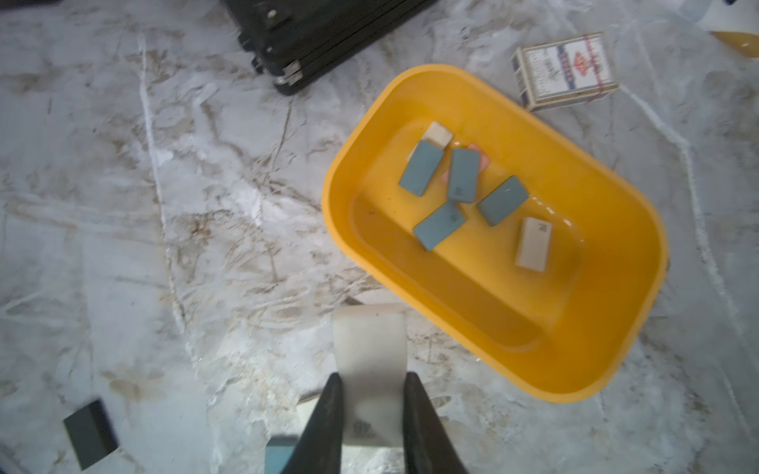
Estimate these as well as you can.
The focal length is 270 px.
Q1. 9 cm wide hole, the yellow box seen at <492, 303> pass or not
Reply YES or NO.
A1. NO

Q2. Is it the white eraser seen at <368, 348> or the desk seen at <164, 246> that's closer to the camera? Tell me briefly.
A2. I'd say the white eraser.

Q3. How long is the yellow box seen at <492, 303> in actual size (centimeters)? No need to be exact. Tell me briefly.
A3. It comes to about 24 cm.

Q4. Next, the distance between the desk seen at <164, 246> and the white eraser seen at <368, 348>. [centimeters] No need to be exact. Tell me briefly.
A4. About 26 cm, straight-line.

